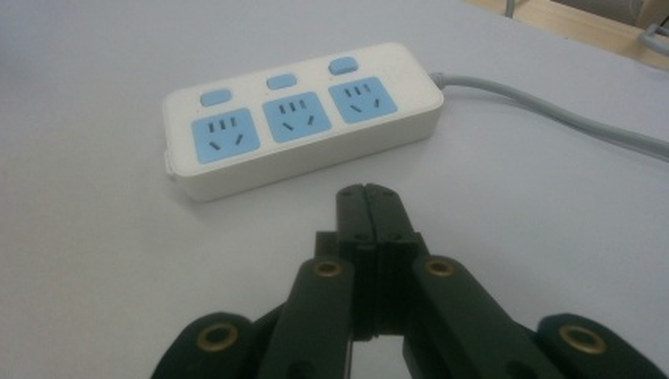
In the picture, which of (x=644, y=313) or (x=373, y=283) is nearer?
(x=373, y=283)

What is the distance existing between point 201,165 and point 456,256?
0.484 feet

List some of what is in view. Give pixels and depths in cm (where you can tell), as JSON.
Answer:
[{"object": "power strip", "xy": [300, 119], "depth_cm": 20.2}, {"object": "cable", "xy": [553, 114]}]

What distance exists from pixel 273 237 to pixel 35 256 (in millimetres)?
130

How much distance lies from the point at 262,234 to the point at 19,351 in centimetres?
12.3

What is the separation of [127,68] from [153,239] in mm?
160

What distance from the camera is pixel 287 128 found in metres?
0.198

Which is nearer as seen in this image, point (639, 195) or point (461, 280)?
point (461, 280)

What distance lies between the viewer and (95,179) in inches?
8.42

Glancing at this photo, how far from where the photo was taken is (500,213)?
20.3cm

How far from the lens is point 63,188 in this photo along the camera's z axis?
0.210 metres

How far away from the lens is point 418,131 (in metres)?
0.222

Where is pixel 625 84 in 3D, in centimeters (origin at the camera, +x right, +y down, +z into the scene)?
(23.0, -8.2, 26.8)

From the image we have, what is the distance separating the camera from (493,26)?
310mm

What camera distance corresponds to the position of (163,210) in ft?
0.662

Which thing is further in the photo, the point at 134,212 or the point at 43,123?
the point at 43,123

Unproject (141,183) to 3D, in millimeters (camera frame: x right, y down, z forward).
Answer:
(-120, -3, 212)

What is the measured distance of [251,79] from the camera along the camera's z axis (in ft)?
0.729
